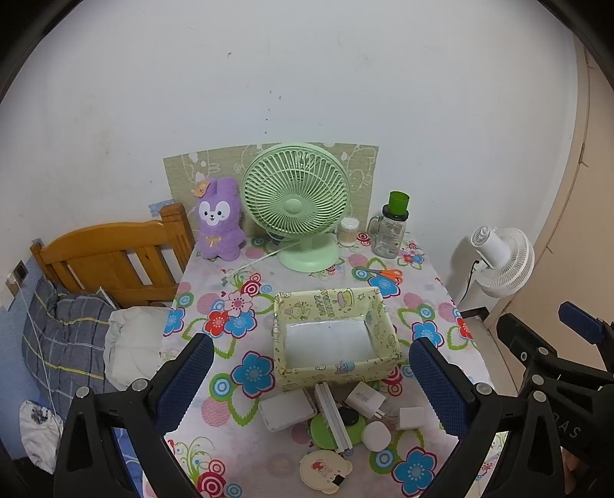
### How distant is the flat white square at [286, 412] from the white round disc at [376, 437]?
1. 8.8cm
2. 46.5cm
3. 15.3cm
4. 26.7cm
3.

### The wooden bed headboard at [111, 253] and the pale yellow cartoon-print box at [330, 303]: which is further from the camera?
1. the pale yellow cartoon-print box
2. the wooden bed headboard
2.

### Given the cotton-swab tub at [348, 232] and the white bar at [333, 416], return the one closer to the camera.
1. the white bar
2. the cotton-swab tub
1.

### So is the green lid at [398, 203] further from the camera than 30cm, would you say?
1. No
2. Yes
2.

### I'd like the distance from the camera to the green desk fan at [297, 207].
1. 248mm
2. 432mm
2.

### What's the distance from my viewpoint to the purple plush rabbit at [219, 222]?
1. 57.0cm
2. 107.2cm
1.

